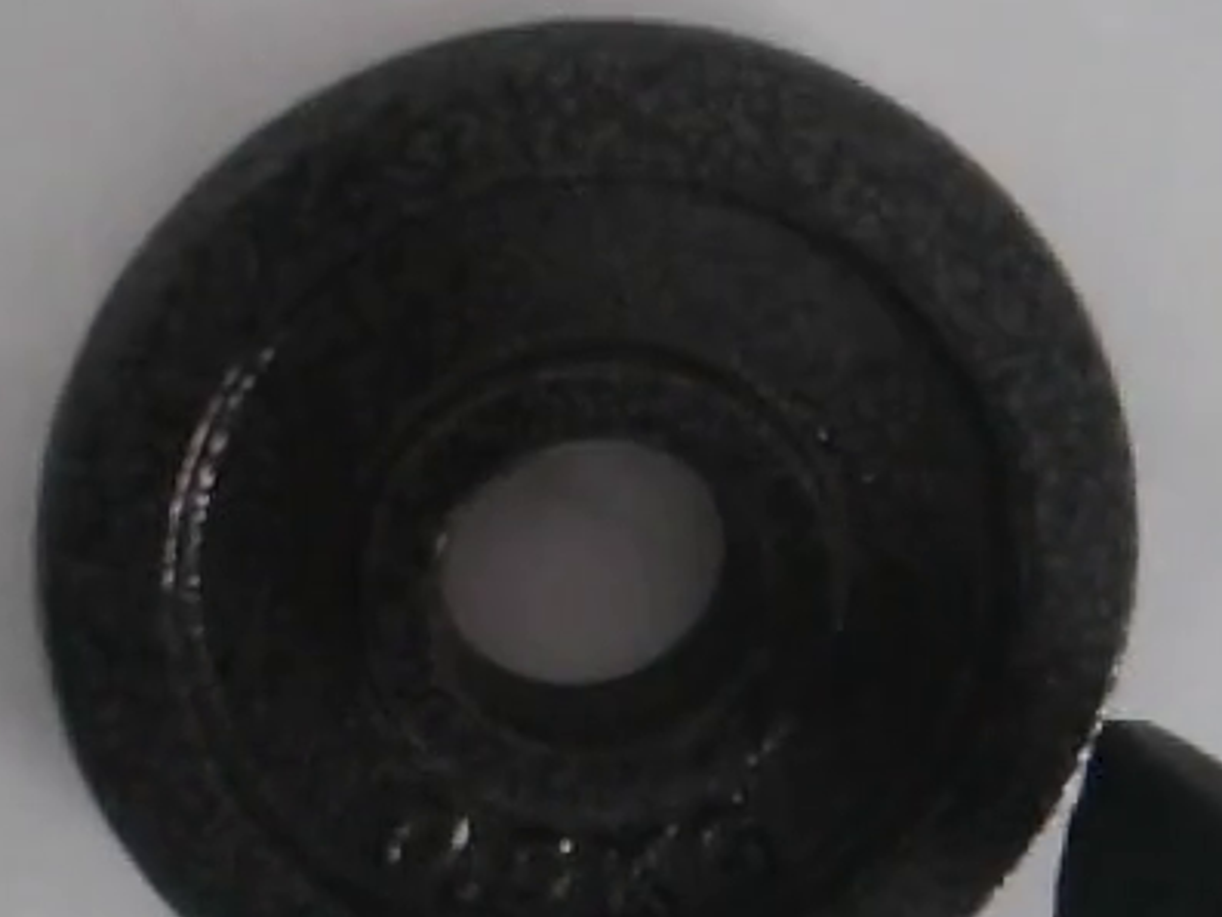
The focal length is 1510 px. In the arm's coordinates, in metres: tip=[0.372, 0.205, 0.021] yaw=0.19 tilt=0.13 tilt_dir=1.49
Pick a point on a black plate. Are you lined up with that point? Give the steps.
Black plate: at (269, 546)
Spot straight below the gripper: (473, 798)
Error right in the image: about -0.016 m
Error up in the image: about 0.021 m
Image right, in the arm's axes = (cos(yaw), sin(yaw)) = (cos(0.19), sin(0.19)) = (0.982, 0.189)
Image up, in the arm's axes = (-sin(yaw), cos(yaw)) = (-0.189, 0.982)
Move = error right * image right + error up * image up = -0.016 * (0.982, 0.189) + 0.021 * (-0.189, 0.982) = (-0.020, 0.018) m
Target = tip + move = (0.372, 0.205) + (-0.020, 0.018) = (0.352, 0.223) m
Distance to move = sqrt((-0.020)^2 + 0.018^2) = 0.027 m
Lined up (within 0.02 m)? 0.027 >= 0.02, so no
